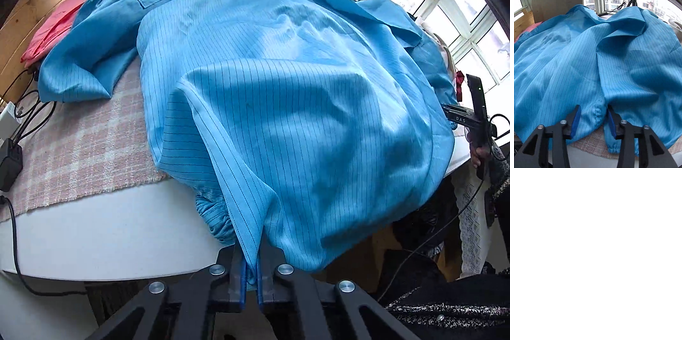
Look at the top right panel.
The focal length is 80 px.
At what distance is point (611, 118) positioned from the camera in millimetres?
83

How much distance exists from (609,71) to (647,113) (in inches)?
3.60

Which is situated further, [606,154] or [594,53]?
[594,53]

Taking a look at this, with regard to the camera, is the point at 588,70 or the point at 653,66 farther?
the point at 588,70

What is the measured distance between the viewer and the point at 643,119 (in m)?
0.096

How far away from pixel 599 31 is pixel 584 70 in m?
0.097

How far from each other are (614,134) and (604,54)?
135 mm

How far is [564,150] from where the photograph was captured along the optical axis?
3.7 centimetres

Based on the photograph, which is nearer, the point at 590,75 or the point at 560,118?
the point at 560,118

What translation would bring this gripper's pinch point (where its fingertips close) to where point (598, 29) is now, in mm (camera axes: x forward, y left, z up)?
(17, -9, 160)

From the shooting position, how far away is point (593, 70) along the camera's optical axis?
132 millimetres

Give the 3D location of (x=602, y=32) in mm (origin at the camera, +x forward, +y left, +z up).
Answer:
(149, -10, 112)

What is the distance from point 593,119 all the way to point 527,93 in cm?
11.2

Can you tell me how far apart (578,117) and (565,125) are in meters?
0.029

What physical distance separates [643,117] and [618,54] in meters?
0.122

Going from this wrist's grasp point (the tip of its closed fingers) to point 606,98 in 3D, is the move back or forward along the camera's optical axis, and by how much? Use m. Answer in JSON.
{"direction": "back", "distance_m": 0.028}

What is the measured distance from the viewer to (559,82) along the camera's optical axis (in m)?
0.098

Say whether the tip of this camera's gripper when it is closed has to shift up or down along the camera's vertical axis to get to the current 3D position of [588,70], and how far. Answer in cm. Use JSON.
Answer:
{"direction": "up", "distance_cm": 6.2}

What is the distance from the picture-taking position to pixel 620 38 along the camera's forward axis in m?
0.141

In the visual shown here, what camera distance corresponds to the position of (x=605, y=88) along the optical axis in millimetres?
111

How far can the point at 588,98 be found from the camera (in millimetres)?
113

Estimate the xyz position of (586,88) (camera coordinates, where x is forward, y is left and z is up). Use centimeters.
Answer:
(11.8, 1.6, -0.6)

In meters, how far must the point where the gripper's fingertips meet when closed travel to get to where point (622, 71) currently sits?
0.080

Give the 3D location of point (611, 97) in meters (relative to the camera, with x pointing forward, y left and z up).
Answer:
(0.100, -0.018, -0.017)

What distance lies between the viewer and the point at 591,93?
11.6 cm
